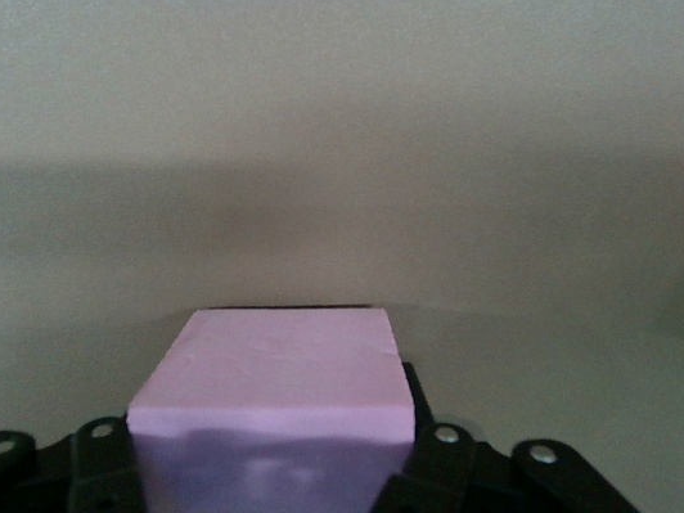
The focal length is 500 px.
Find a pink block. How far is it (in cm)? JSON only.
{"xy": [271, 410], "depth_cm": 10.9}
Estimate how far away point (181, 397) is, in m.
0.113
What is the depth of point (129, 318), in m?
0.169
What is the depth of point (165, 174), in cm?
15.4
